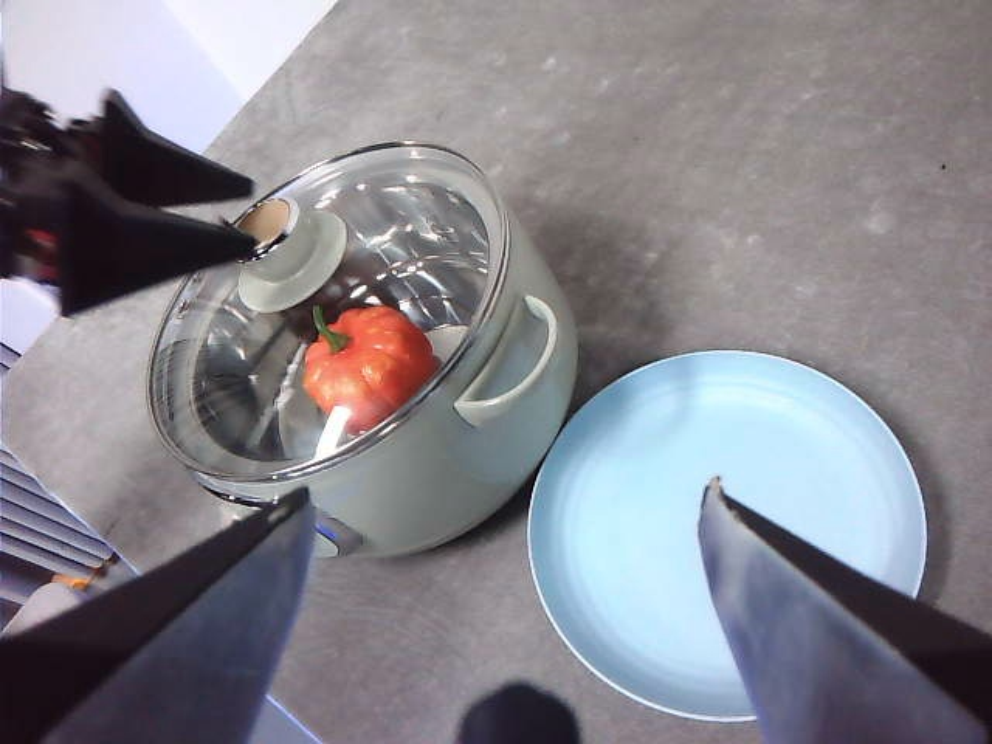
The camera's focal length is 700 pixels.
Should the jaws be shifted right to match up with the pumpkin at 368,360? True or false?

False.

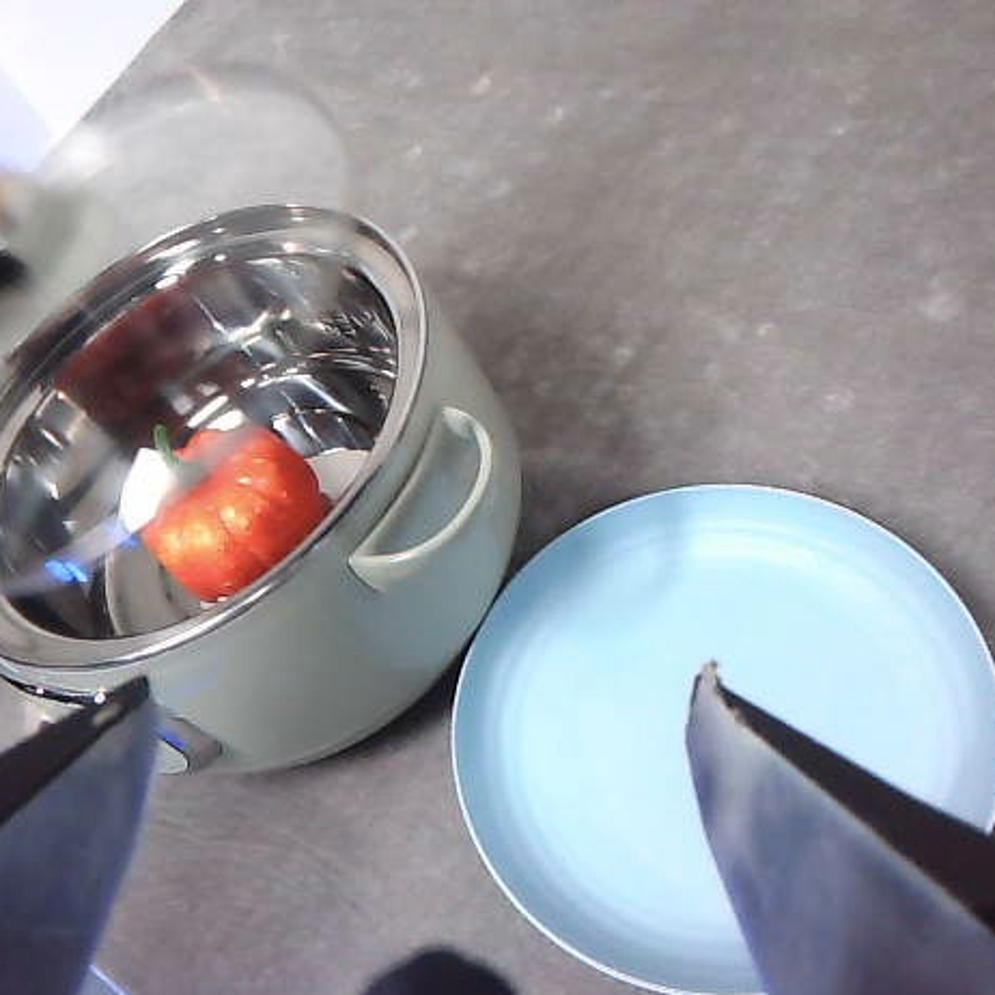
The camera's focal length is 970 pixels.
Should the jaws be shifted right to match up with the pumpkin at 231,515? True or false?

False.

